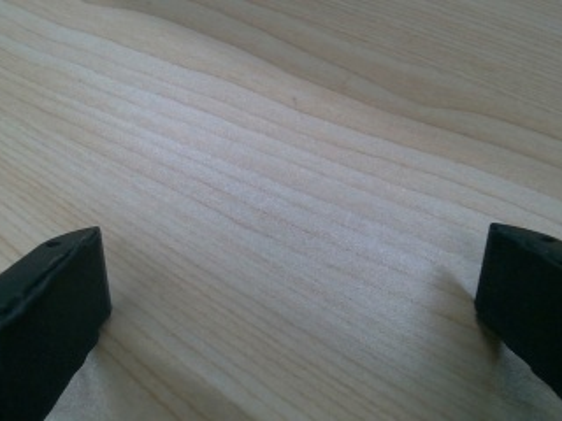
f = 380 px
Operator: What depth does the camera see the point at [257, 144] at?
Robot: Approximately 12 cm.
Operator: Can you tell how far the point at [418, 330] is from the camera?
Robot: Around 10 cm.
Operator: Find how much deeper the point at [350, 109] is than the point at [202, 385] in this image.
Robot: The gap is 4 cm.
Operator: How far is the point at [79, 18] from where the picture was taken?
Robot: Around 14 cm.
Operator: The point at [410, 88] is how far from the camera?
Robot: That's 13 cm.
